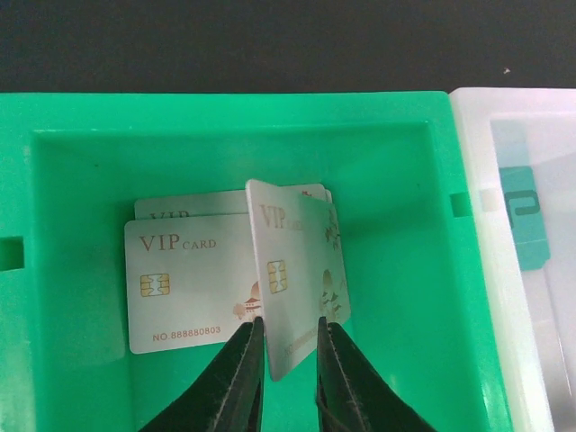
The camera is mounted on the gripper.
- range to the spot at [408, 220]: 0.119 meters
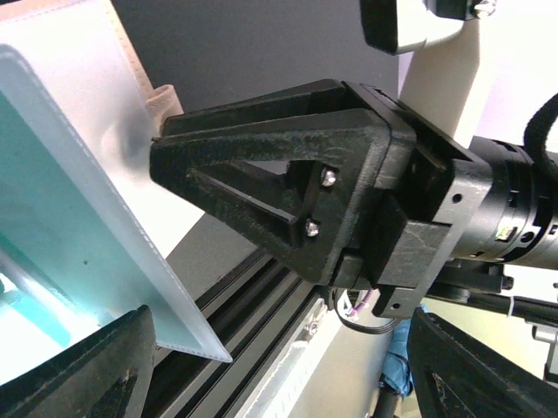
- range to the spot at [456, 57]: 0.113 meters
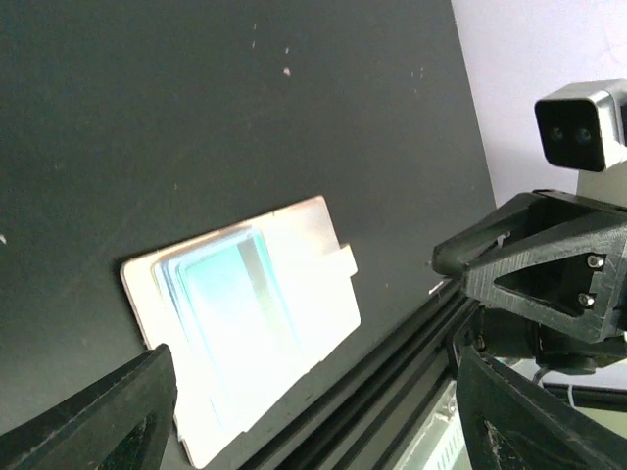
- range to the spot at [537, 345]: 0.427 meters
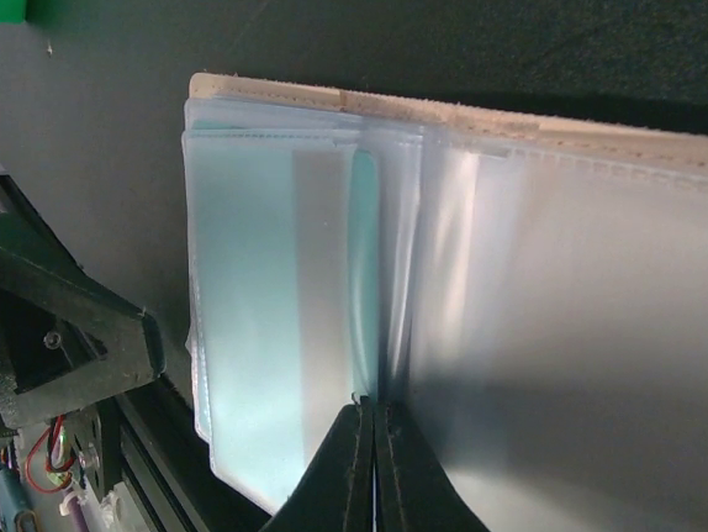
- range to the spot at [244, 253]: 0.116 meters
